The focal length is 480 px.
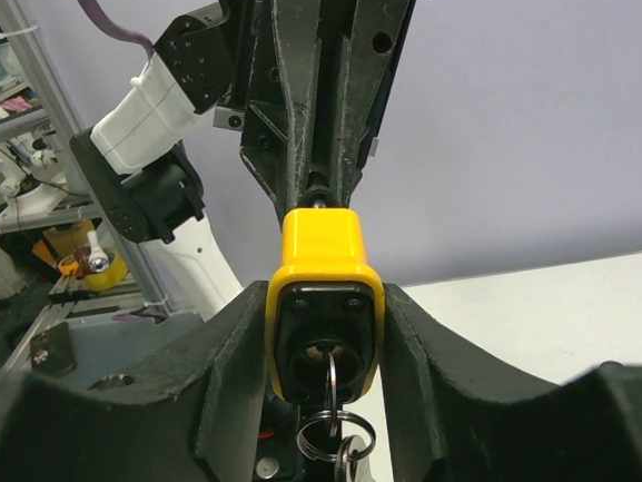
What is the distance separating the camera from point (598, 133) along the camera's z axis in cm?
74.8

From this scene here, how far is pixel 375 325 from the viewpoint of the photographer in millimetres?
124

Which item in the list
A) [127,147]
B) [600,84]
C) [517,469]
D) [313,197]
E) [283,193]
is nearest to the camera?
[517,469]

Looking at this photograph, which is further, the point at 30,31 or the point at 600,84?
the point at 600,84

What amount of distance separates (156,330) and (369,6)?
838mm

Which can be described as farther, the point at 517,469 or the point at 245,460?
the point at 245,460

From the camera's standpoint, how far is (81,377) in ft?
2.806

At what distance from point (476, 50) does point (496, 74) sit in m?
0.048

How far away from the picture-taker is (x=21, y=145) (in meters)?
1.272

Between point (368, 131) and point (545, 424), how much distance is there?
199 mm

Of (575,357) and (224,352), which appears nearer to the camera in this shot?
(224,352)

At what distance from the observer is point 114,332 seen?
936 millimetres

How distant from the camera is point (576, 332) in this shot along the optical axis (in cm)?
72.1

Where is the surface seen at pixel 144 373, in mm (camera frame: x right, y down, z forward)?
(-29, 22, 79)

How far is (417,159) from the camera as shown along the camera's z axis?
0.780m

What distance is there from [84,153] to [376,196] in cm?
47.4

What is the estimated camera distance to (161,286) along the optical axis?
923 millimetres

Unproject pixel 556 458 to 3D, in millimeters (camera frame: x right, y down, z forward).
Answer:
(20, 18, 40)

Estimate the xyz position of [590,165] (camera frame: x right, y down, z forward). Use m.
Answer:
(0.445, -0.125, 0.781)

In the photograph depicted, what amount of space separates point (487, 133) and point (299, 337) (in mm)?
711

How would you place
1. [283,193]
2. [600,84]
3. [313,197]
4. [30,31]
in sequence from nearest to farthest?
[313,197], [283,193], [30,31], [600,84]

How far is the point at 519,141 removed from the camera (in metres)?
0.758

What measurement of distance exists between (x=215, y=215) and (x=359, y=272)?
29.90 inches
